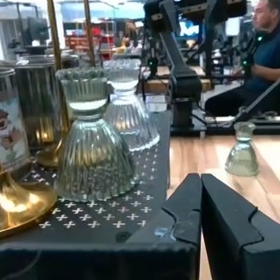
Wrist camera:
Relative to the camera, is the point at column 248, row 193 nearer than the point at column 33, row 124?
no

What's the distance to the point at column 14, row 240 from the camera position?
It's roughly 0.181 m from the lens.

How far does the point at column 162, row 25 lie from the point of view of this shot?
Roughly 0.552 m from the viewpoint.

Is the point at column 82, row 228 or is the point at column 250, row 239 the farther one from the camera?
The point at column 82, row 228 lies farther out.

